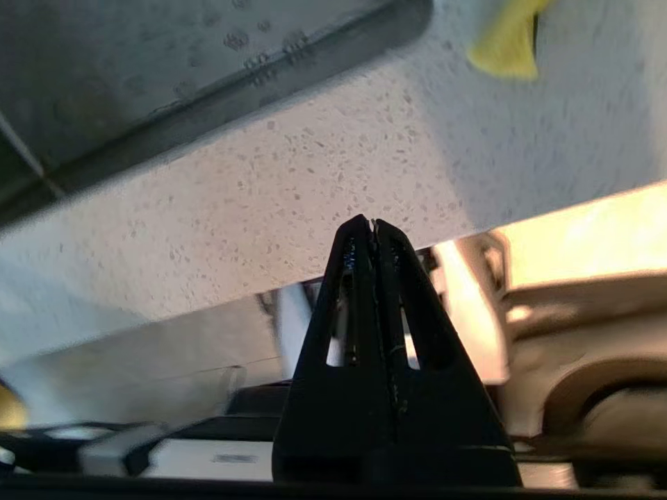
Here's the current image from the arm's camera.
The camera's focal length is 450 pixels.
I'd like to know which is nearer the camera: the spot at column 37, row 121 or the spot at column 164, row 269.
the spot at column 164, row 269
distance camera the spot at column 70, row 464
48 cm
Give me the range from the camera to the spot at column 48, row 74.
47 cm
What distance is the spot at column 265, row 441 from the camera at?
44 cm
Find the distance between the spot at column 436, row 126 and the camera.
21 cm
